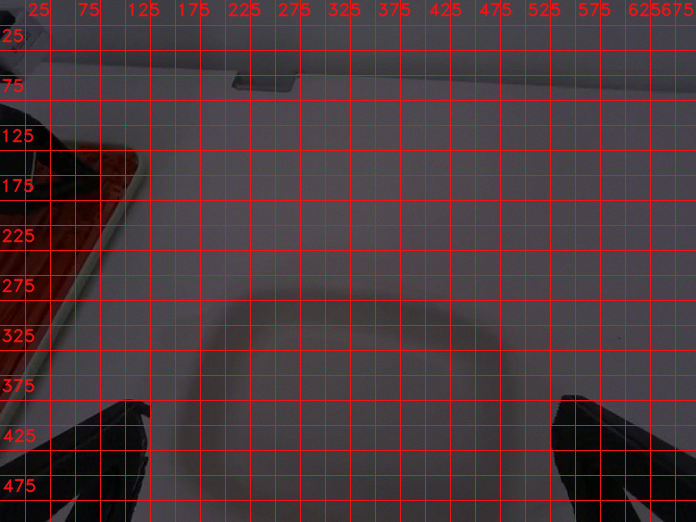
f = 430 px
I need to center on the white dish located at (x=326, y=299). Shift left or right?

left

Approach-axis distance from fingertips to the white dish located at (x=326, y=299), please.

~170 mm

